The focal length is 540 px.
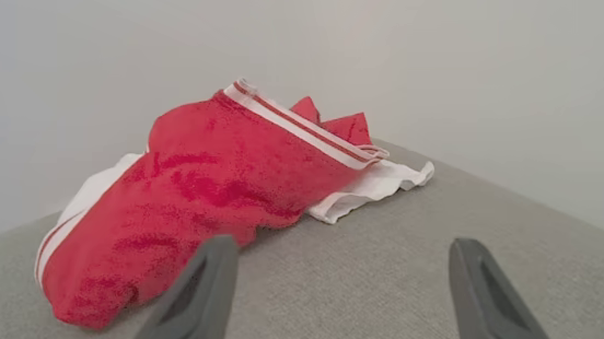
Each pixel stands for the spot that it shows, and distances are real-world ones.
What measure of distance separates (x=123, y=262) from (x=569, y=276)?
0.266 meters

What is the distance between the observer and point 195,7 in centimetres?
89.0

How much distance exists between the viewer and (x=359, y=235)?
380mm

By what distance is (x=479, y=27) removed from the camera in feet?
1.772

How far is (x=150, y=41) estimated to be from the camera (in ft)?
2.883

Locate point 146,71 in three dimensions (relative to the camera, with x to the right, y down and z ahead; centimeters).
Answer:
(-24.9, -15.7, 89.3)

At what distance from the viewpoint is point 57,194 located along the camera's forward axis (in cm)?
88.8

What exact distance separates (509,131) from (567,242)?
20.9 centimetres

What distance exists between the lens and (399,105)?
2.213 feet

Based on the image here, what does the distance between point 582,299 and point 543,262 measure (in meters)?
0.039

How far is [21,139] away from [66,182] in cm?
9.7

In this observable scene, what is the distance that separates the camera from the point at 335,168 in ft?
1.295

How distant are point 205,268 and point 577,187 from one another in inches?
19.58

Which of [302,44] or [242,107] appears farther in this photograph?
[302,44]

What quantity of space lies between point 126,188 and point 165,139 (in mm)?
48

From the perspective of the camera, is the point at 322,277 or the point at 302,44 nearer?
the point at 322,277

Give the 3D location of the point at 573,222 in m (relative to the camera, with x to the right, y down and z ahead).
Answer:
(0.201, 0.040, 0.390)

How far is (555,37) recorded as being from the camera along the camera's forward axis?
477mm

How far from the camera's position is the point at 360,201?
41.5 cm

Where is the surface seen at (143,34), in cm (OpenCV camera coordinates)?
(-24.7, -21.2, 87.0)
